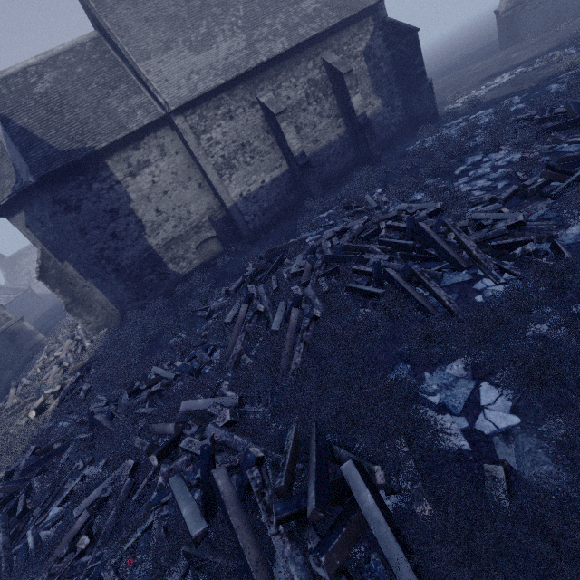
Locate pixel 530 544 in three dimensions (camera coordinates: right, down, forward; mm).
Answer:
(2267, 2395, 2732)

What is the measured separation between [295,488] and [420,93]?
20895 millimetres

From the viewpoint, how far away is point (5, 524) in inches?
247

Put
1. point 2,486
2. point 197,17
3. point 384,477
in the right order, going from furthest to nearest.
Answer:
point 197,17
point 2,486
point 384,477

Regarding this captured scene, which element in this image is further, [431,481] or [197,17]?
[197,17]

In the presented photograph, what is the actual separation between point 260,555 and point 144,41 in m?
18.5

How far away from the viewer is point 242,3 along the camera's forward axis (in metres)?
14.2

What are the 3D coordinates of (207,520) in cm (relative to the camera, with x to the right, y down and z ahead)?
(-122, 344, 432)

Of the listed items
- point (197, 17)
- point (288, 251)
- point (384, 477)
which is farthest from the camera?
point (197, 17)

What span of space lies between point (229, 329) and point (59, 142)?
11.2 m

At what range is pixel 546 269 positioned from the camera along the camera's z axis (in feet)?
16.8

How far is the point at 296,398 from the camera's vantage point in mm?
5133

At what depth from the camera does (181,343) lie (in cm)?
923

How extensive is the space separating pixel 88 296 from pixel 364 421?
16.2 m

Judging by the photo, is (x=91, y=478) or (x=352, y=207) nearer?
(x=91, y=478)

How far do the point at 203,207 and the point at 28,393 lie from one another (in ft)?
36.7

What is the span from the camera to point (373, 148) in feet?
53.5

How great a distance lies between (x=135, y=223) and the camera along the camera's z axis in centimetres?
1374

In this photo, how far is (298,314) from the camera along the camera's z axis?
6.98 metres

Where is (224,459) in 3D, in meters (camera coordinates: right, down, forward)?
(-1.10, 2.84, 4.87)

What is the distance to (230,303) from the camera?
1030cm

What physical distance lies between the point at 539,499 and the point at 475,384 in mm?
1485

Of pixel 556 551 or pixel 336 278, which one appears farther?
pixel 336 278
